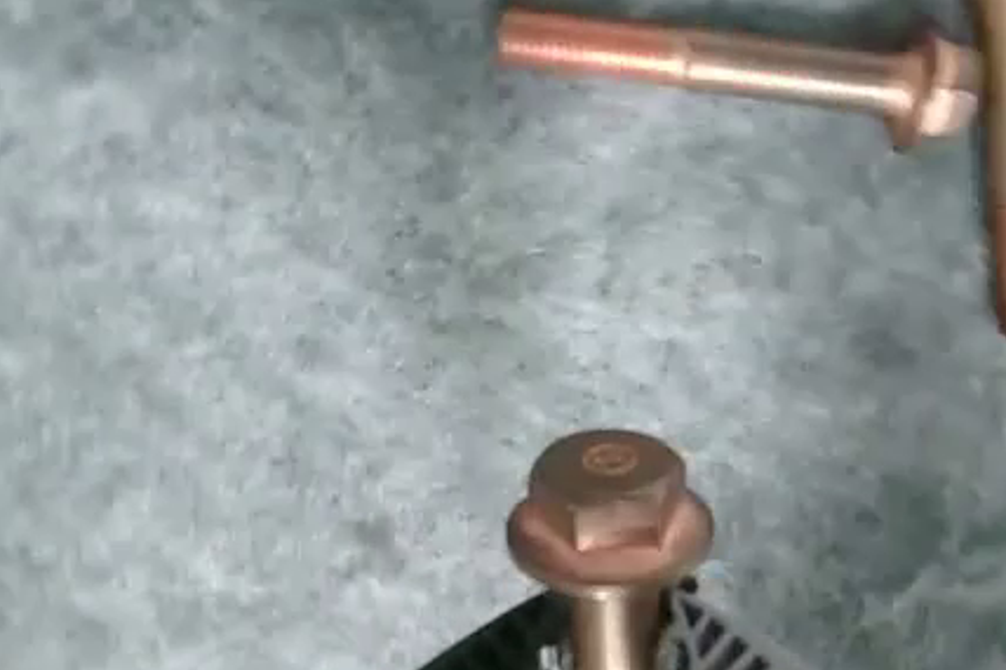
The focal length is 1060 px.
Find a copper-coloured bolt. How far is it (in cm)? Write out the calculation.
Position in the image: (920, 90)
Edges: (525, 67), (976, 94)
Size in the image = √((976 - 525)² + (94 - 67)²) = 452 px
Actual size ≈ 7.1 cm
Distance from the camera = focal length × actual size / size in the image = 1060 × 7.1 / 452 = 16.7 cm
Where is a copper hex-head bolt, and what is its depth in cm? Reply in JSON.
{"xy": [607, 530], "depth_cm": 10.8}
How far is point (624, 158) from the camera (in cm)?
17.7
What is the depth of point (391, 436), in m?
0.189
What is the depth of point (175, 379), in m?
0.181
